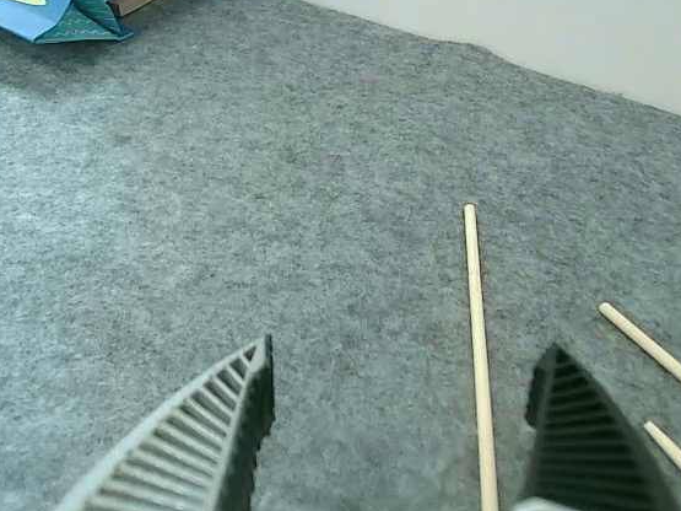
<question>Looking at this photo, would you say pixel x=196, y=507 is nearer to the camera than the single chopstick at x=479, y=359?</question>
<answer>yes</answer>
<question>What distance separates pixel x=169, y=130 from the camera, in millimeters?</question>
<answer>~318 millimeters</answer>
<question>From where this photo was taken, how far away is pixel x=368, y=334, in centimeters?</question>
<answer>~23.9 centimeters</answer>
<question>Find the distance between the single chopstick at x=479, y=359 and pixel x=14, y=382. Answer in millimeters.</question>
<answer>~183 millimeters</answer>
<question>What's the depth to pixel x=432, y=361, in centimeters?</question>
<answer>~23.4 centimeters</answer>
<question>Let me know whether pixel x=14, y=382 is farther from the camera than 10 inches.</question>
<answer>no</answer>
